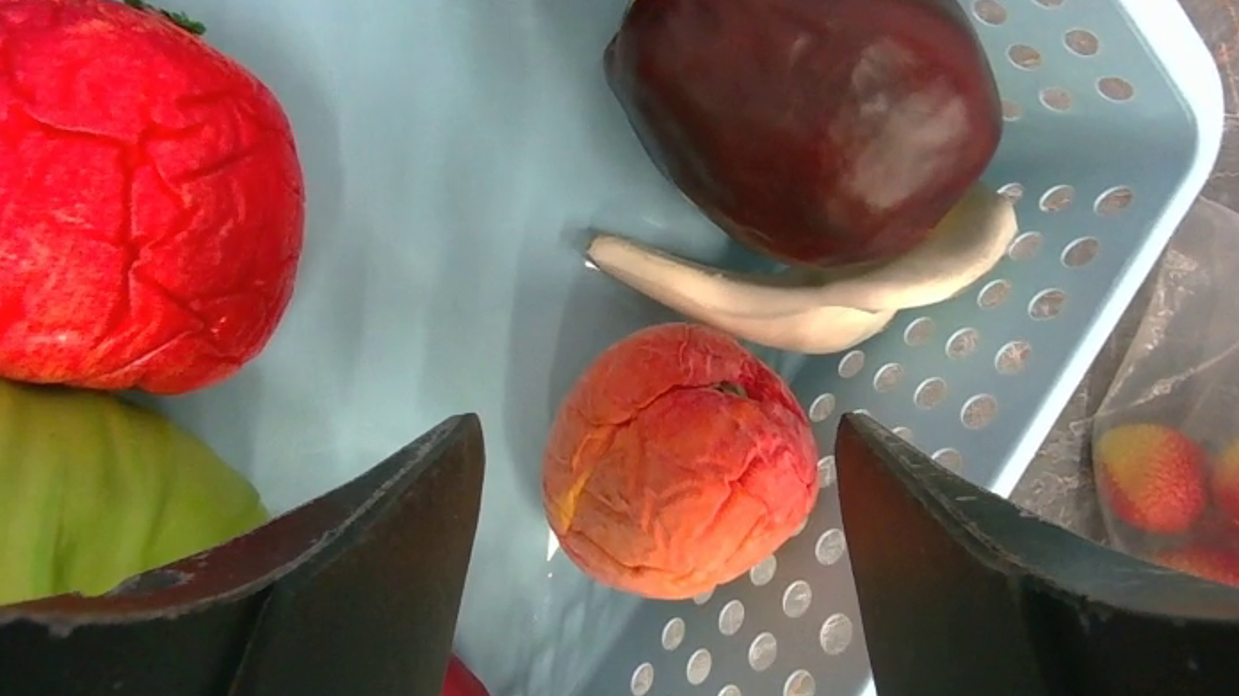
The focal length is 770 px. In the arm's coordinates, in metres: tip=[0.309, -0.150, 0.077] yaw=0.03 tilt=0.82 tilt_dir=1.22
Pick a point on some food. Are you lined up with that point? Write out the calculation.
Food: pixel (104, 202)
Spot straight below the gripper: (632, 416)
Offset right in the picture: about -0.087 m
Offset up in the picture: about 0.044 m
Picture right, in the arm's axes = (cos(yaw), sin(yaw)) = (cos(0.03), sin(0.03)) = (1.000, 0.030)
Picture up, in the arm's axes = (-sin(yaw), cos(yaw)) = (-0.030, 1.000)
Move = offset right * picture right + offset up * picture up = -0.087 * (1.000, 0.030) + 0.044 * (-0.030, 1.000) = (-0.088, 0.041) m
New position = tip + move = (0.309, -0.150) + (-0.088, 0.041) = (0.221, -0.109) m
Length of the move = sqrt((-0.088)^2 + 0.041^2) = 0.097 m
Lined up (within 0.02 m)? 0.097 >= 0.02, so no
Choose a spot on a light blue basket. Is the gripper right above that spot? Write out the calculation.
Light blue basket: pixel (422, 59)
Spot straight below the gripper: (632, 416)
Offset right in the picture: about -0.037 m
Offset up in the picture: about 0.079 m
Picture right, in the arm's axes = (cos(yaw), sin(yaw)) = (cos(0.03), sin(0.03)) = (1.000, 0.030)
Picture up, in the arm's axes = (-sin(yaw), cos(yaw)) = (-0.030, 1.000)
Move = offset right * picture right + offset up * picture up = -0.037 * (1.000, 0.030) + 0.079 * (-0.030, 1.000) = (-0.039, 0.078) m
New position = tip + move = (0.309, -0.150) + (-0.039, 0.078) = (0.270, -0.072) m
Length of the move = sqrt((-0.039)^2 + 0.078^2) = 0.087 m
Lined up (within 0.02 m)? 0.087 >= 0.02, so no
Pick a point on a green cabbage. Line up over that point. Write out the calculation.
Green cabbage: pixel (66, 492)
Spot straight below the gripper: (632, 416)
Offset right in the picture: about -0.095 m
Offset up in the picture: about 0.002 m
Picture right, in the arm's axes = (cos(yaw), sin(yaw)) = (cos(0.03), sin(0.03)) = (1.000, 0.030)
Picture up, in the arm's axes = (-sin(yaw), cos(yaw)) = (-0.030, 1.000)
Move = offset right * picture right + offset up * picture up = -0.095 * (1.000, 0.030) + 0.002 * (-0.030, 1.000) = (-0.095, -0.001) m
New position = tip + move = (0.309, -0.150) + (-0.095, -0.001) = (0.214, -0.151) m
Length of the move = sqrt((-0.095)^2 + (-0.001)^2) = 0.095 m
Lined up to begin with (within 0.02 m)? 0.095 >= 0.02, so no
